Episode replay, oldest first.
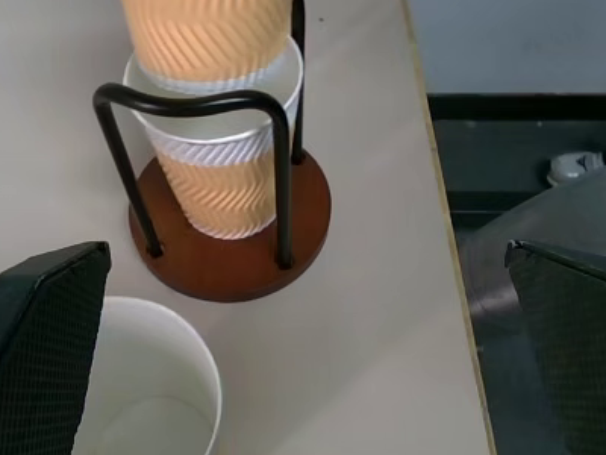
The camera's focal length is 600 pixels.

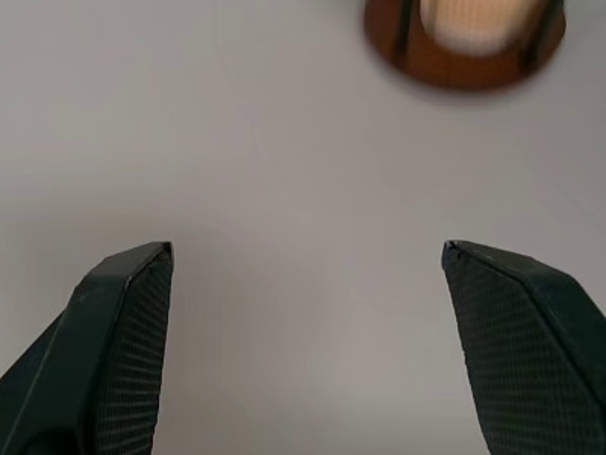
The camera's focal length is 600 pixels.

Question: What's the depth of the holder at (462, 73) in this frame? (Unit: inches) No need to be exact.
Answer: 12 in

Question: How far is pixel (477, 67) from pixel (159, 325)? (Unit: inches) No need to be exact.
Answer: 10 in

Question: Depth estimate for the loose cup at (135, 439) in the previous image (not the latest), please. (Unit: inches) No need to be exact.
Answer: 10 in

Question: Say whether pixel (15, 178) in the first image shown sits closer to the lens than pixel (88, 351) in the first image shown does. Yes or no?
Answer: no

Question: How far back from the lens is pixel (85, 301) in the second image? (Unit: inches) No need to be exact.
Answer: 3 in

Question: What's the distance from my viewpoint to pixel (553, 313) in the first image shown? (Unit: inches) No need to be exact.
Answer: 4 in

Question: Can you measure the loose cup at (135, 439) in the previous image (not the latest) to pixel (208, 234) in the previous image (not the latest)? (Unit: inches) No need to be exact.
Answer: 4 in

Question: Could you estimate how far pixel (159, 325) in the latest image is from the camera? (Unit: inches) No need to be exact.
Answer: 3 in

